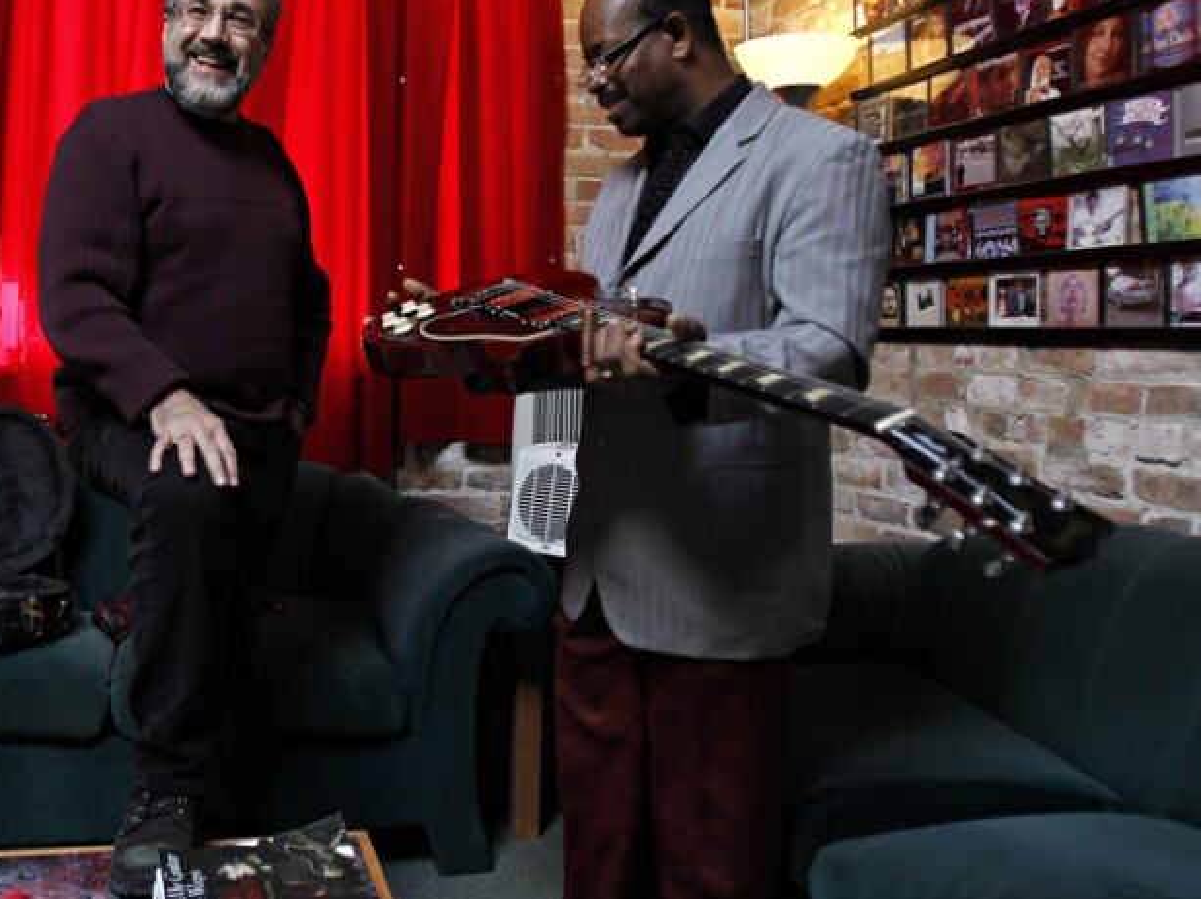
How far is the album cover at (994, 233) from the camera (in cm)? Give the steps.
Edges: (994, 203), (994, 258)
Real size ≈ 11.7 cm
Size in the image = 258 - 203 = 55 px
Focal length ≈ 1170 px
Distance from the camera = focal length × real size / size in the image = 1170 × 11.7 / 55 = 248.9 cm
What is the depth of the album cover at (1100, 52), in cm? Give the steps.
Edges: (1104, 19), (1104, 84)
Real size ≈ 12.3 cm
Size in the image = 84 - 19 = 65 px
Distance from the camera = focal length × real size / size in the image = 1170 × 12.3 / 65 = 221.4 cm
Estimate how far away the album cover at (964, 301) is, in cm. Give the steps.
Edges: (967, 276), (967, 327)
Real size ≈ 11.2 cm
Size in the image = 327 - 276 = 51 px
Distance from the camera = focal length × real size / size in the image = 1170 × 11.2 / 51 = 256.9 cm
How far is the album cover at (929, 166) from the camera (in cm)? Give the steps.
Edges: (930, 144), (930, 196)
Real size ≈ 11.9 cm
Size in the image = 196 - 144 = 52 px
Distance from the camera = focal length × real size / size in the image = 1170 × 11.9 / 52 = 267.8 cm
